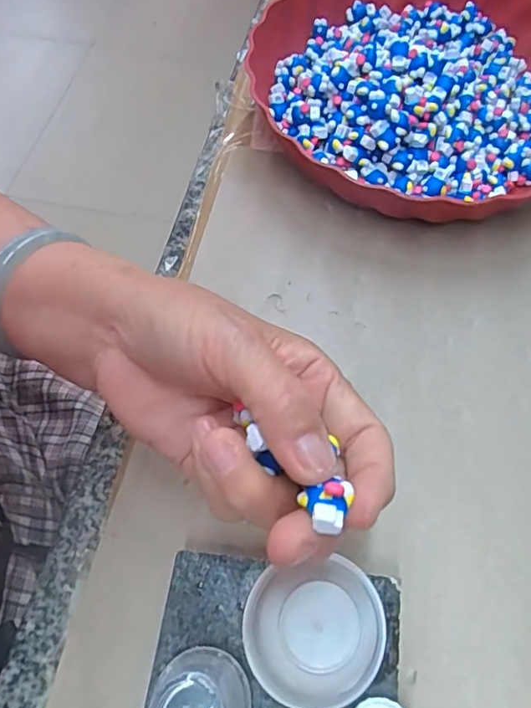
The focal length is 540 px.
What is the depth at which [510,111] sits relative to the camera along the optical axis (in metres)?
0.364

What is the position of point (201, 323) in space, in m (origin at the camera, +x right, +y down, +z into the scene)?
(-0.022, -0.011, 0.190)

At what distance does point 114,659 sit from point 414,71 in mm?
370

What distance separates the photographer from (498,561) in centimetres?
25.2

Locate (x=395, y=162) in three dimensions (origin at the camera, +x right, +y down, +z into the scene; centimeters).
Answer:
(8.3, -12.2, 33.2)

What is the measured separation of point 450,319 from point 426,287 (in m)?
0.026

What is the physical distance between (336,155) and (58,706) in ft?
1.058

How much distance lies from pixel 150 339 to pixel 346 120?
21.9 centimetres

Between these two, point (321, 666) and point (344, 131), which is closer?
point (321, 666)

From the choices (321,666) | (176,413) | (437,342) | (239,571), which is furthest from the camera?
(437,342)

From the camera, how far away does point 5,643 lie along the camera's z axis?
0.881ft

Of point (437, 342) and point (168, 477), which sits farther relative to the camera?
point (437, 342)

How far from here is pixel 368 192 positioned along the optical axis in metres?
0.307

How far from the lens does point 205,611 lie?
232 millimetres

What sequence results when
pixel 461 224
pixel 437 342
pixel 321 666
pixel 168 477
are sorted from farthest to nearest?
pixel 461 224 → pixel 437 342 → pixel 168 477 → pixel 321 666

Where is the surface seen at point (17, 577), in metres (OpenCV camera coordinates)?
(-0.130, 0.117, 0.295)

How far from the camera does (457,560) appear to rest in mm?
251

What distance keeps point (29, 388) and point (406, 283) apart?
0.265 meters

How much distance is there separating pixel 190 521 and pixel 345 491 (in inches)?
4.73

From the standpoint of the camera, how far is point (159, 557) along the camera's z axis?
0.257m

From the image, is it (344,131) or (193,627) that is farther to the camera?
(344,131)

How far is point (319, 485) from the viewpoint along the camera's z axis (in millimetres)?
169

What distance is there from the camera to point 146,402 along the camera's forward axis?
0.215 meters
